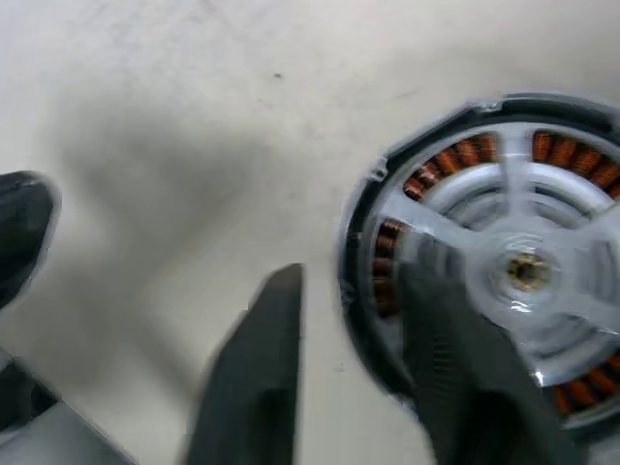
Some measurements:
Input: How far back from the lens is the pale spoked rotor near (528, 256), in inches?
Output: approx. 3.6 in
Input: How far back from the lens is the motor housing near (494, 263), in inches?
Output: approx. 3.6 in
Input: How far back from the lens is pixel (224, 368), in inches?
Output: approx. 2.5 in
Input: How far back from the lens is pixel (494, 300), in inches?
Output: approx. 3.7 in
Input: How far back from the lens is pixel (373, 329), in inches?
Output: approx. 3.9 in
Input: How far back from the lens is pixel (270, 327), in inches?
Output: approx. 2.7 in
